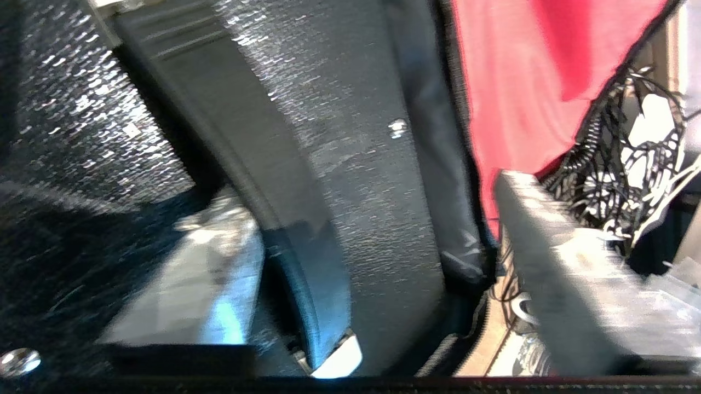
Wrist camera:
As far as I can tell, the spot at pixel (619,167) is 596mm from the camera.
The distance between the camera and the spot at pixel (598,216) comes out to 598mm.
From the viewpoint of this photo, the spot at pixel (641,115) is 575mm away.
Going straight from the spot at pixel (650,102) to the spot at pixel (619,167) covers 112mm.
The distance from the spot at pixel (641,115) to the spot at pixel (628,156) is 68mm.
